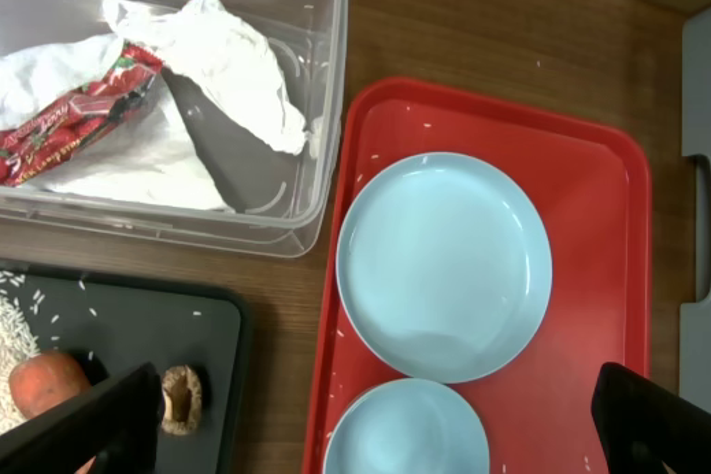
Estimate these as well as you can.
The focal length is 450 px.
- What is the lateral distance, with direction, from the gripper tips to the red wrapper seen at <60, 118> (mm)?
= left by 205
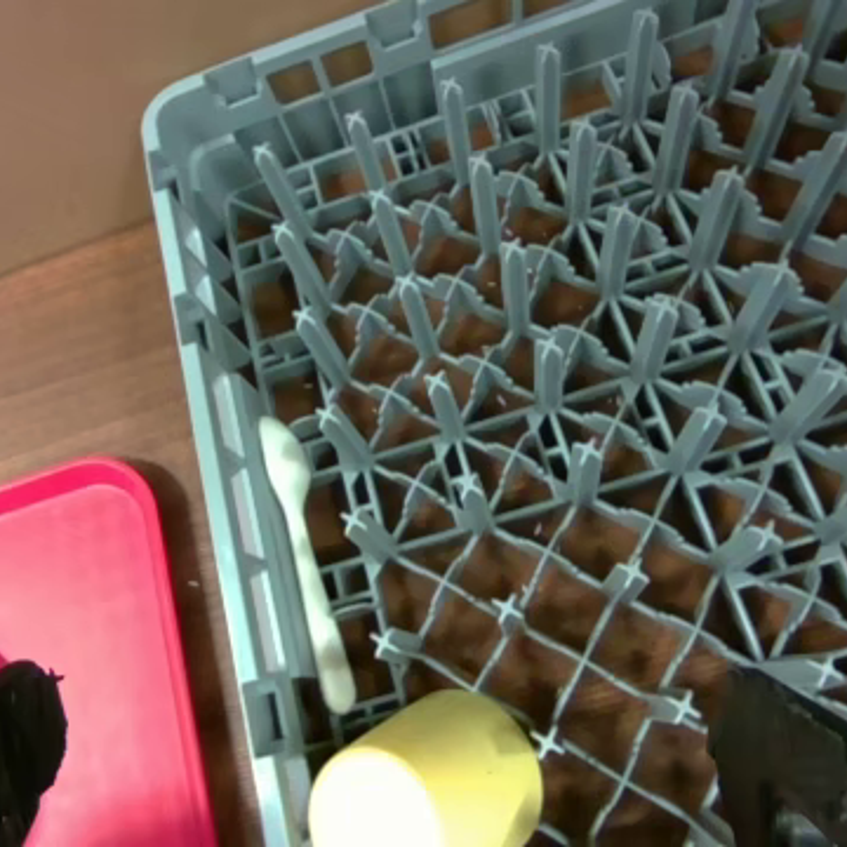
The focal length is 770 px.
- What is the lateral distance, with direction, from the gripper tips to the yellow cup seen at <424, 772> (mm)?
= right by 16
